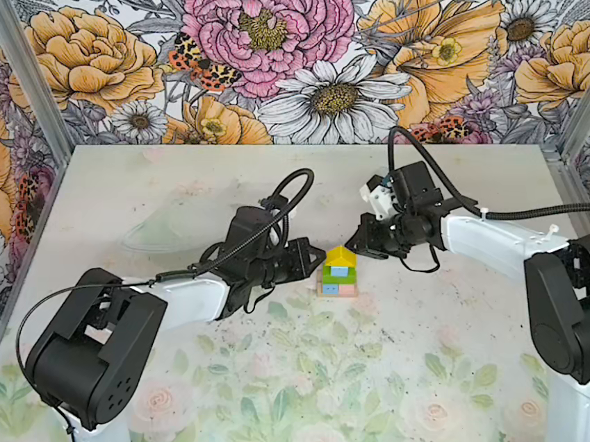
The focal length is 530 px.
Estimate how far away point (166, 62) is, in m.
1.08
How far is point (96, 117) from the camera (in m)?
1.19
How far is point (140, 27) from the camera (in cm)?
102.3
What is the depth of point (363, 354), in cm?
91.8
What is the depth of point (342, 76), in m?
1.12
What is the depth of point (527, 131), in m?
1.25
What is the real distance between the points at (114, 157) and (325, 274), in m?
0.59
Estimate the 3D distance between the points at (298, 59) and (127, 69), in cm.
35.7
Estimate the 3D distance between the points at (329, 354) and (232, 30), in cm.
63.8
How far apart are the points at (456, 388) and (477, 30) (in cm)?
67.3
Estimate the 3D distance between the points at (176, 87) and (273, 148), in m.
0.27
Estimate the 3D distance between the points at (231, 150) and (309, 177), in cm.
53.6
